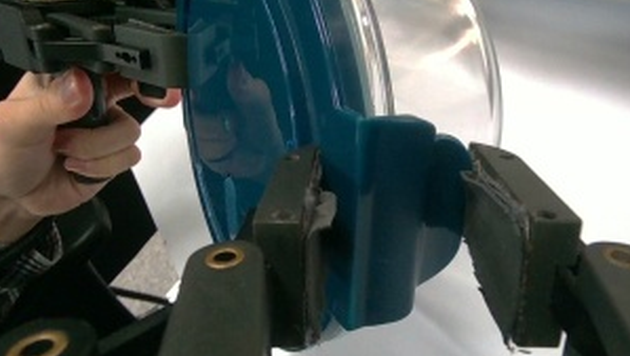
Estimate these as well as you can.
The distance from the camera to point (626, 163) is 19.3 centimeters.
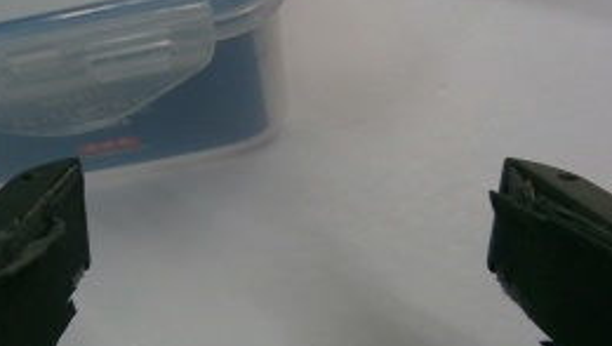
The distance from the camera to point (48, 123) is 13.7 centimeters.
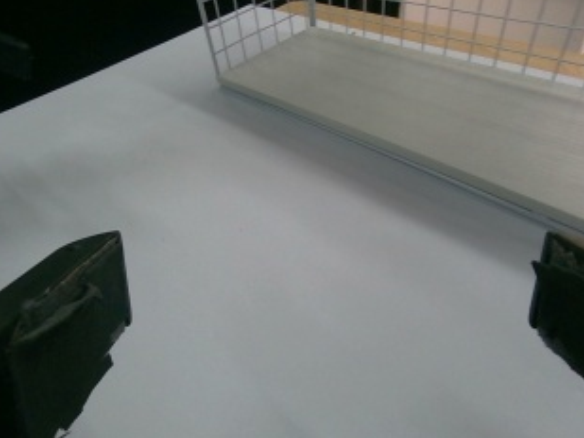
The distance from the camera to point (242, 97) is 42.8 centimeters.
